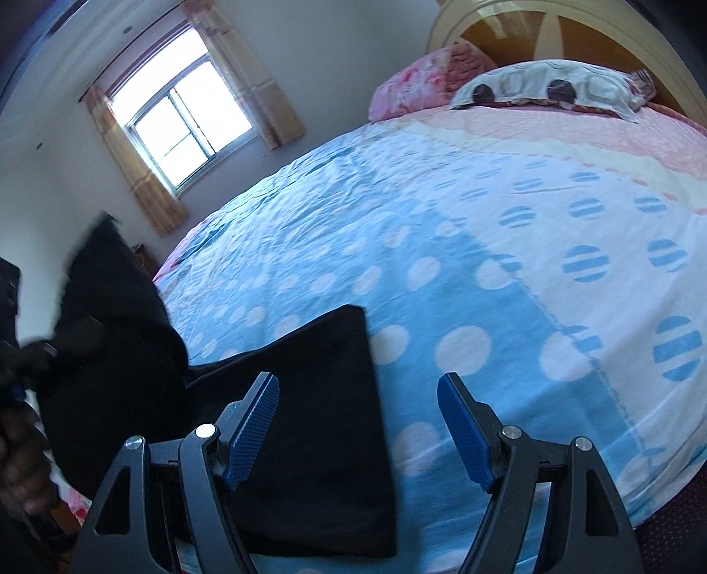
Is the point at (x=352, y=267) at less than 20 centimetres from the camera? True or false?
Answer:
False
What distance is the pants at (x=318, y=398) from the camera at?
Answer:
16.7 centimetres
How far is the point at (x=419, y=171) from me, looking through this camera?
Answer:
39.1 centimetres
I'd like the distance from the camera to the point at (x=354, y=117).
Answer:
187.0 centimetres
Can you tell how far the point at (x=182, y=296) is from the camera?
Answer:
52.7 centimetres
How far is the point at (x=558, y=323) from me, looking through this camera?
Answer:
10.6 centimetres
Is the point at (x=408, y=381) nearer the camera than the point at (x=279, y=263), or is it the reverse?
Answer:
The point at (x=408, y=381)
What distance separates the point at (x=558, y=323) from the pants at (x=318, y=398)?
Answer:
14.7 centimetres
